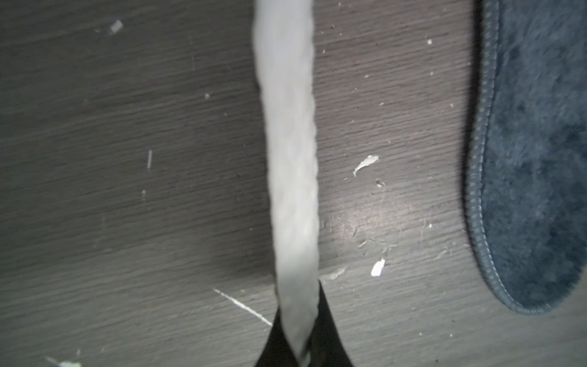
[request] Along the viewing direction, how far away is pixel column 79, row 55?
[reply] 87 mm.
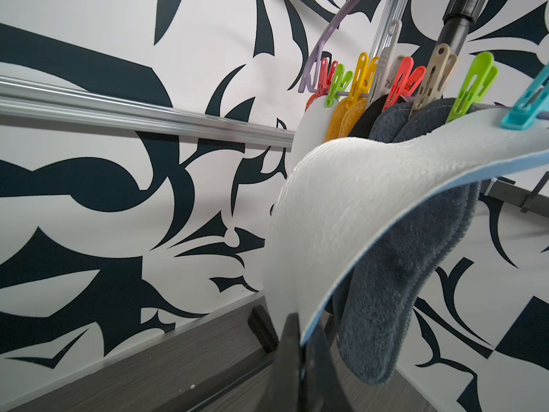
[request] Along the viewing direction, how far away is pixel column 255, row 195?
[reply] 532 mm.
